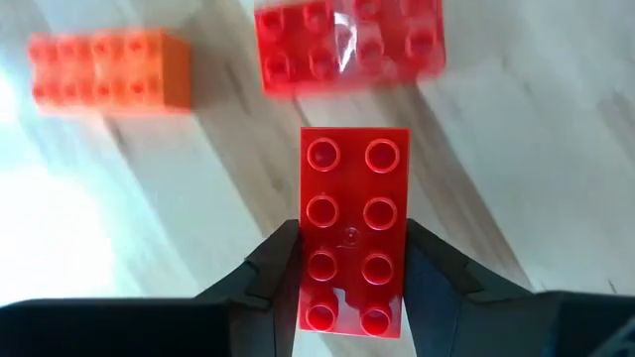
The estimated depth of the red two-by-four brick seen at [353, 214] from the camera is 9.1 centimeters.
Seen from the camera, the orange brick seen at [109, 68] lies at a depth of 12.9 centimeters.
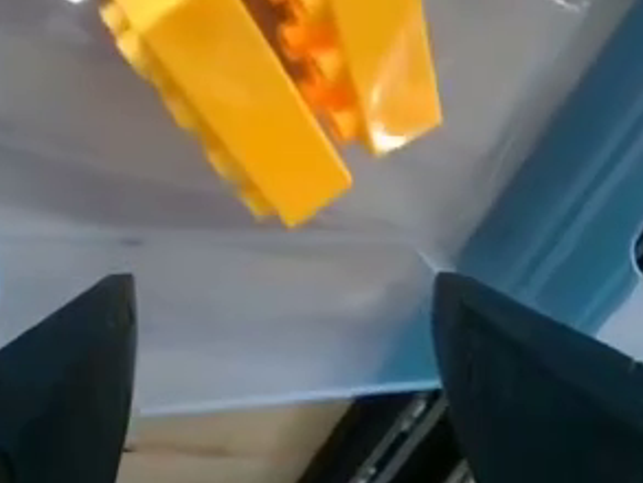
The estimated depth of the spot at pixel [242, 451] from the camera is 27.8 centimeters.
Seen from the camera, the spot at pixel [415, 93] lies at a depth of 16.1 centimeters.
